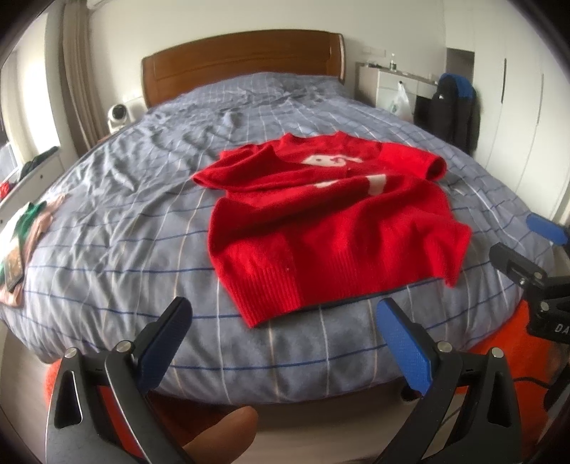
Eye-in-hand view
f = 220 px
Guess how far the red knit sweater near <328, 228> is from the lens. [centimetres] Number only.
23.7
How far is the grey checked bed near <125, 221> from me, looking through this camera in centimetres? Number only.
28.5
Please tell me whether the spot at pixel <146, 108> or the spot at pixel <310, 243> is farther from the camera.
spot at pixel <146, 108>
Check which of the spot at pixel <429, 190> and the spot at pixel <345, 148> is farther from the camera.
spot at pixel <345, 148>
Estimate depth: the spot at pixel <109, 343>. [centimetres] Number only.
16.4
Not the pixel distance, the real one: how far is the grey checked bed near <125, 221> from the spot at pixel <146, 108> in centimetres? Number only.
197.2
Estimate the camera's range to the spot at pixel <456, 255>. [centimetres] Number only.
20.1
What is the direct line distance between the spot at pixel <446, 365> and the red knit sweater near <328, 228> in centimetres? Number only.
19.5
